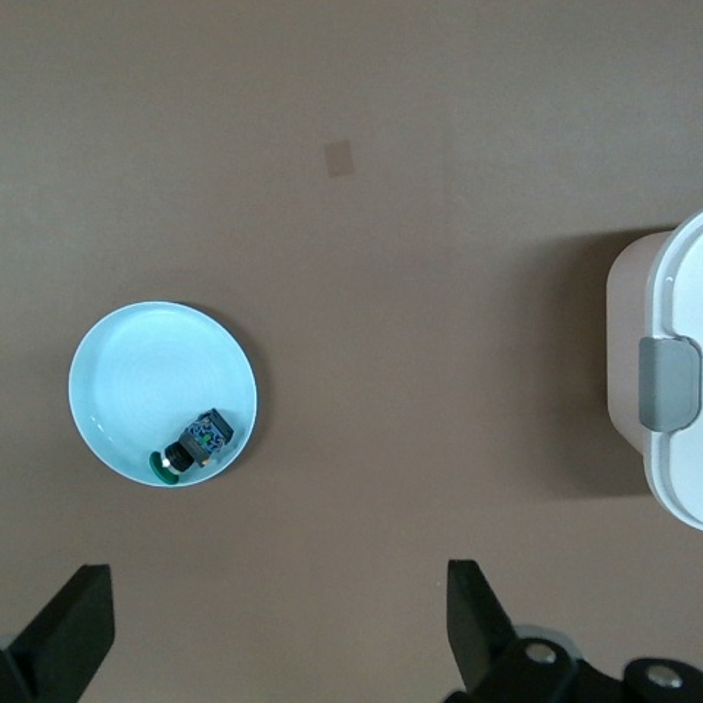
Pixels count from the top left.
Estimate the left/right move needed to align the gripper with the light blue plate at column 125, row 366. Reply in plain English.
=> Measured sideways from the fingers, the position of the light blue plate at column 125, row 366 is 18.3 centimetres left.
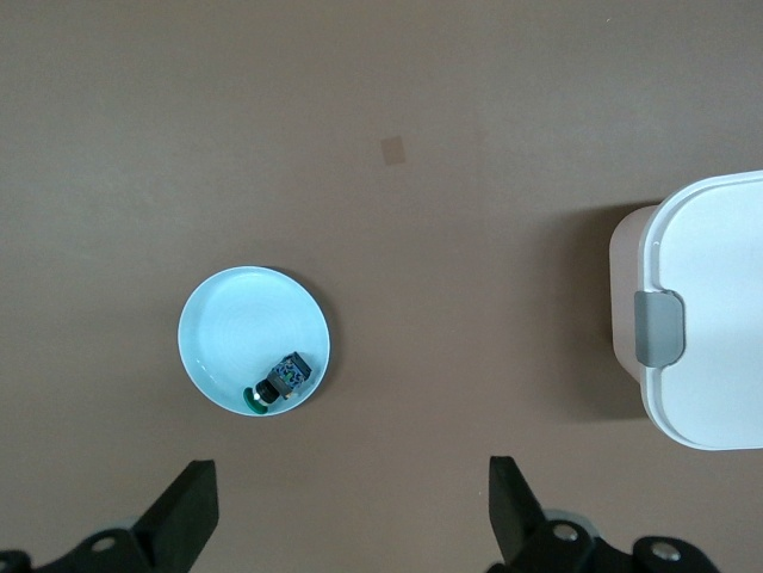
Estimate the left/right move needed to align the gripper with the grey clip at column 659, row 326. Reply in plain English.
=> Measured sideways from the fingers, the position of the grey clip at column 659, row 326 is 23.5 centimetres right.
